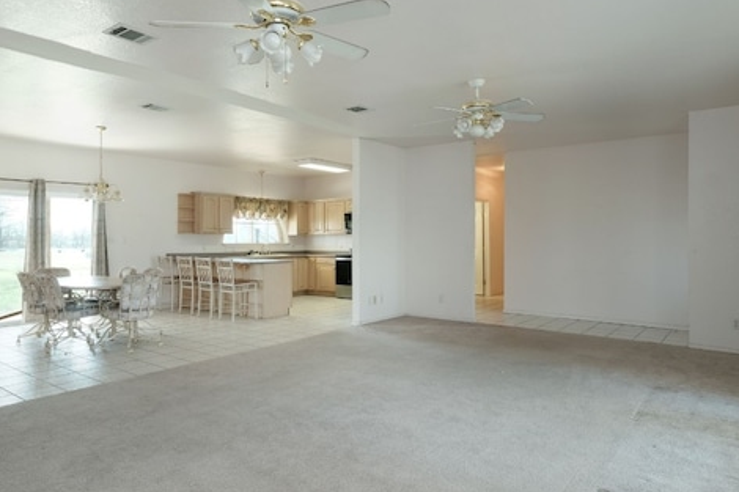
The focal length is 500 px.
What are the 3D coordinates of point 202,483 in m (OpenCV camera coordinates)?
(-0.88, 1.23, 2.67)

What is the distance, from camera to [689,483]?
277 cm

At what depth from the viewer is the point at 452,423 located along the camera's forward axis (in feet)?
11.6

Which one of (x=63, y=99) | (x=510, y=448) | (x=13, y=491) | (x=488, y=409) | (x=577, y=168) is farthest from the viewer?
(x=577, y=168)

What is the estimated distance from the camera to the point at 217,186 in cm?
1026

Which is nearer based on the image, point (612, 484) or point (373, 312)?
point (612, 484)

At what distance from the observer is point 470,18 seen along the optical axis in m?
3.24

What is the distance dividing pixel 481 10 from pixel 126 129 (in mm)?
5315

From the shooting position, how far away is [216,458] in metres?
2.96

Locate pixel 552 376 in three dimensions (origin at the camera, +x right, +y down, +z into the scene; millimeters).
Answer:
(1658, 1175, 4726)

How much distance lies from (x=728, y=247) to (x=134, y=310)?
21.9ft

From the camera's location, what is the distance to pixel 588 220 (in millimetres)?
7876

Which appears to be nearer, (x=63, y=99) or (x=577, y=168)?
(x=63, y=99)

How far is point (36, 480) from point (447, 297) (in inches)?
236

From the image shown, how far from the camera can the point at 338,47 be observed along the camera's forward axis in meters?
2.85

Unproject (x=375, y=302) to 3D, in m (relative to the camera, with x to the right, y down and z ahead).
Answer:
(0.07, 0.83, 7.58)

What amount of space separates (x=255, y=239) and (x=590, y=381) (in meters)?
8.12

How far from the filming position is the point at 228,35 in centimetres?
348

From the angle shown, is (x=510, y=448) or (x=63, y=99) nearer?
(x=510, y=448)

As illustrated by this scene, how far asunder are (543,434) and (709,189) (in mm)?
4090

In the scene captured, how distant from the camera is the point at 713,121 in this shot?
5.78 metres

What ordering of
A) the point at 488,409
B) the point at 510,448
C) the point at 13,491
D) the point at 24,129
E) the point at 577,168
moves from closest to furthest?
the point at 13,491 → the point at 510,448 → the point at 488,409 → the point at 24,129 → the point at 577,168

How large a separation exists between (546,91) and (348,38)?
234 centimetres
